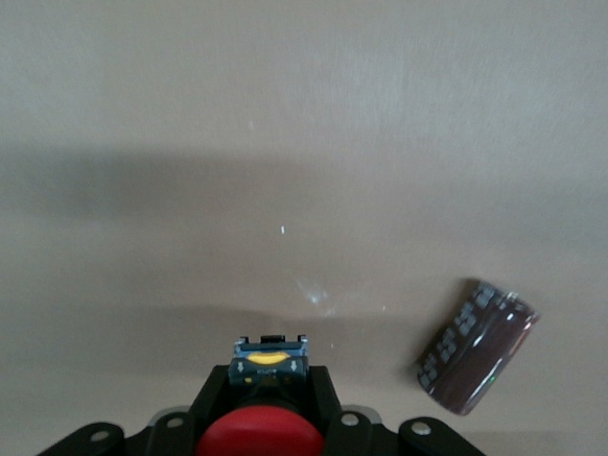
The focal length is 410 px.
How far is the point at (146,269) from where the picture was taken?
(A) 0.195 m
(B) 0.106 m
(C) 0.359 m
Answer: A
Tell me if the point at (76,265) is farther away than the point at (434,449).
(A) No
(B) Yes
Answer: B
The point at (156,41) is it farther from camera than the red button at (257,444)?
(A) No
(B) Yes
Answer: B
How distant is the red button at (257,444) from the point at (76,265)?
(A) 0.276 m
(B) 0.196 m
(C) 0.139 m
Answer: C
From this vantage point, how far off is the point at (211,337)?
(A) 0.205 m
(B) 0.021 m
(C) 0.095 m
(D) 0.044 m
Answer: A
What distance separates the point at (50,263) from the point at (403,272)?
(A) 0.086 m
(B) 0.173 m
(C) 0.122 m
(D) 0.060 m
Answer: B
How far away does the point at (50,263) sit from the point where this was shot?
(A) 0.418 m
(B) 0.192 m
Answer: B
